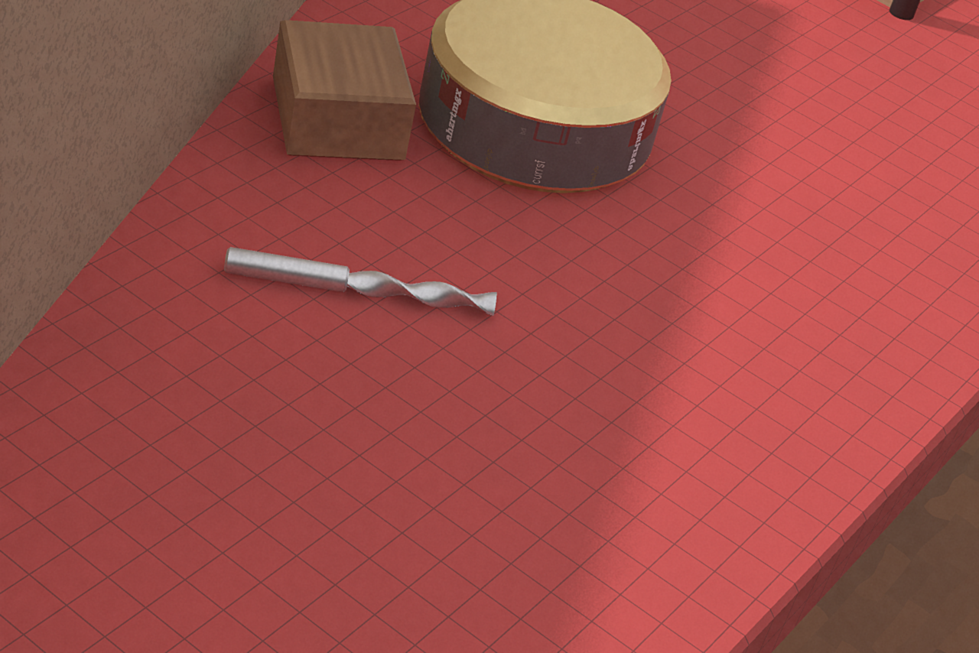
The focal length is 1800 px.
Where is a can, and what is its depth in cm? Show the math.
Position in the image: (544, 92)
Edges: (425, 68), (662, 115)
Size in the image = sqrt((662 - 425)^2 + (115 - 68)^2) = 242 px
Real size: about 8.3 cm
Distance from the camera = focal length * real size / size in the image = 1800 * 8.3 / 242 = 61.7 cm
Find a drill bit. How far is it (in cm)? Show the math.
Position in the image: (345, 279)
Edges: (225, 259), (495, 304)
Size in the image = sqrt((495 - 225)^2 + (304 - 259)^2) = 274 px
Real size: about 8.3 cm
Distance from the camera = focal length * real size / size in the image = 1800 * 8.3 / 274 = 54.5 cm
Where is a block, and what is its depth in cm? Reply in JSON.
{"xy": [343, 91], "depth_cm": 59.2}
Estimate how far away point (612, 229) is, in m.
0.606
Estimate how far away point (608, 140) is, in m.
0.602
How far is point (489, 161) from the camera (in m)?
0.607
